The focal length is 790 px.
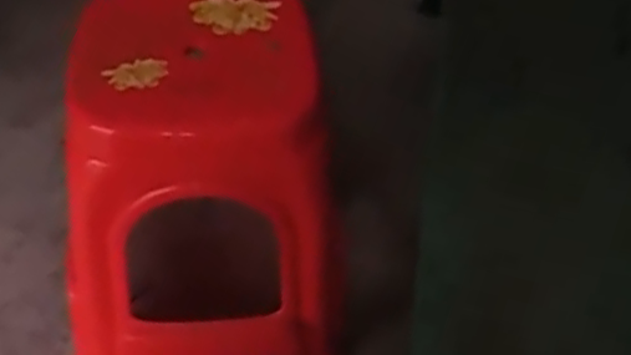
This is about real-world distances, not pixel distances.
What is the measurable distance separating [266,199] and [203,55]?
0.644 feet

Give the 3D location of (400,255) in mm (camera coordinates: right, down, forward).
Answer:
(130, 121, 1220)

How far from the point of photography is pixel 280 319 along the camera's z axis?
0.997 m

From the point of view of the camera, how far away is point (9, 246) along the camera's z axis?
4.216 feet

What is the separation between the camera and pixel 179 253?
1353 mm

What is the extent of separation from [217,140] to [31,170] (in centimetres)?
65.6

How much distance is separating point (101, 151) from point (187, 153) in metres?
0.093

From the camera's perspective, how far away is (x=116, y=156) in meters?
0.840

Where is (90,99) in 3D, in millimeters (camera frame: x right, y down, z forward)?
(-245, -85, 857)

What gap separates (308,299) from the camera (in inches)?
40.31

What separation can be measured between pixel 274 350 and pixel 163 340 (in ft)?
0.465

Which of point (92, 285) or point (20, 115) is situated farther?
point (20, 115)

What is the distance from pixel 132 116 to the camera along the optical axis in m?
0.844

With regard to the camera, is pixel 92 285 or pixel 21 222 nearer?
pixel 92 285

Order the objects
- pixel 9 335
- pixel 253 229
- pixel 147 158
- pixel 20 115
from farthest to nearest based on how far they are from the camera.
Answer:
pixel 20 115, pixel 253 229, pixel 9 335, pixel 147 158

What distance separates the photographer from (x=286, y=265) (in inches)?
37.50

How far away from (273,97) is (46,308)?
0.523 metres

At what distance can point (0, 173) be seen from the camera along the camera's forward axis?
139.8cm

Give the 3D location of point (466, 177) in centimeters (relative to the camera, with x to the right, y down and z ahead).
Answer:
(24.4, 0.0, 129.1)

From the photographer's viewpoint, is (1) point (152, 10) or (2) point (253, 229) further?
(2) point (253, 229)

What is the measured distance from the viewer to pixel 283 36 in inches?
38.00

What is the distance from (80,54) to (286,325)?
1.359ft

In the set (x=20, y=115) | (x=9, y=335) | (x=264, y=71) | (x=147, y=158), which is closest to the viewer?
(x=147, y=158)
